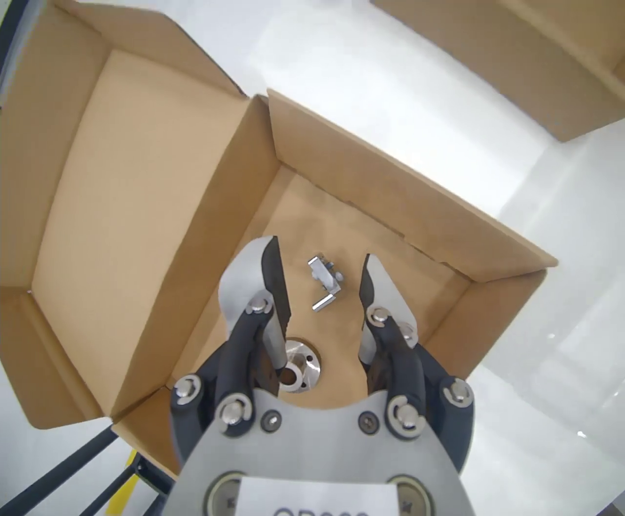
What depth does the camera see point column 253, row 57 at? Roughly 20.8 centimeters.
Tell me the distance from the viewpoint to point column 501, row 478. I'd estimate 22.0 centimeters.
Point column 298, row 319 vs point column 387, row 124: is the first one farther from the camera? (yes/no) Yes
